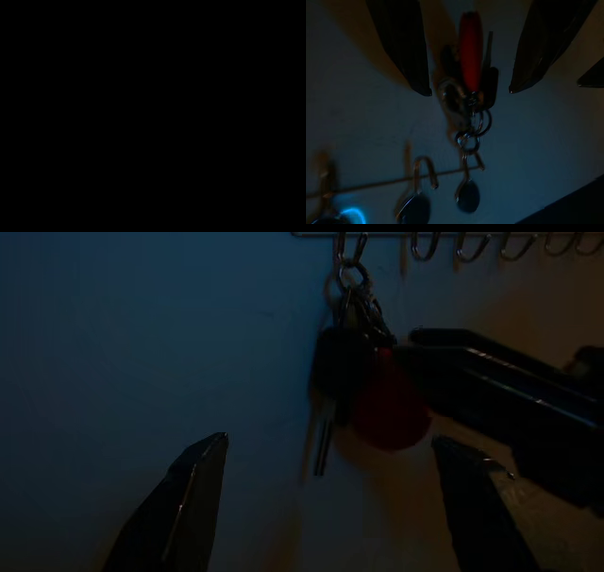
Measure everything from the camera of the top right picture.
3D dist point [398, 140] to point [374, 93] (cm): 3
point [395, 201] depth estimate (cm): 10
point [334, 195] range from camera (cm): 8
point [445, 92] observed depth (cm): 11
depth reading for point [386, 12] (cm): 6
